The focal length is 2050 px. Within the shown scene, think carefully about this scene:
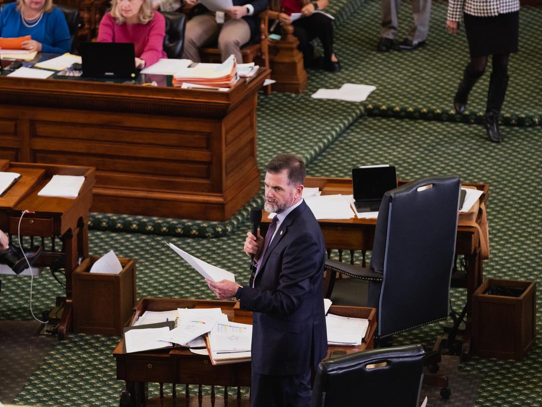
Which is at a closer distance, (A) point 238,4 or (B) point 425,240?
(B) point 425,240

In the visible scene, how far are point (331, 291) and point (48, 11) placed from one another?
238 inches

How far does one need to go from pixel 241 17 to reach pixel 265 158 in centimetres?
225

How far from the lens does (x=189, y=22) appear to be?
733 inches

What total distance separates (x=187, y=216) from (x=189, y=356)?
628cm

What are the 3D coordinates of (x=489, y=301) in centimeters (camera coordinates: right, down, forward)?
(116, 52, 1090)

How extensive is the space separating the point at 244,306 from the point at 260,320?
244 mm

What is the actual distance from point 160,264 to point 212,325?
5031mm

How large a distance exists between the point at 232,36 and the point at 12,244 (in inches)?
223

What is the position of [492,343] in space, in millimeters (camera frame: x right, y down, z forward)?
(1196, 757, 11083)

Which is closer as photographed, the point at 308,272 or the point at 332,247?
the point at 308,272

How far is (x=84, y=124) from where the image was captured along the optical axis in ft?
47.6

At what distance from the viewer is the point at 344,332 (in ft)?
28.8

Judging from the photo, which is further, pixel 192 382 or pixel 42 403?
pixel 42 403

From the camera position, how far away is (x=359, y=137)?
59.9ft

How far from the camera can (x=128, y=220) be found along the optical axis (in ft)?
47.6

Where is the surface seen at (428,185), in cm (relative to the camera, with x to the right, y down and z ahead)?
(75, -9, 980)

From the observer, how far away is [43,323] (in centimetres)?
1187

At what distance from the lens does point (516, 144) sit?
17837mm

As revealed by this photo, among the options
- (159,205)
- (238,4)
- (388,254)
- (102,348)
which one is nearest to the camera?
(388,254)

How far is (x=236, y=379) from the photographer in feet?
27.6

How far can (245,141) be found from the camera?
15038 mm

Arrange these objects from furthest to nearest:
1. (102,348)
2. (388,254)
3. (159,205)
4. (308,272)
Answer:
(159,205)
(102,348)
(388,254)
(308,272)
